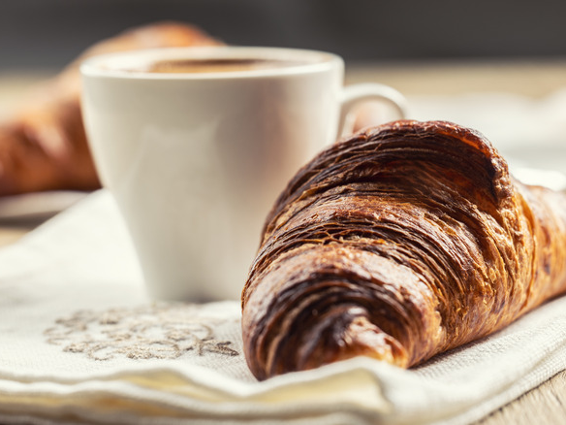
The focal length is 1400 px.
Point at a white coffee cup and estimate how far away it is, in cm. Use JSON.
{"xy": [208, 151], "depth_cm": 43.7}
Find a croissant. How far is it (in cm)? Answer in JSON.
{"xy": [411, 251], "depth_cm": 36.7}
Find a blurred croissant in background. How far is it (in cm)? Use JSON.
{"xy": [50, 129], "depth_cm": 69.6}
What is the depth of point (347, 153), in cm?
39.3
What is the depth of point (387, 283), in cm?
35.3
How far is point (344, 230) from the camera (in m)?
0.369
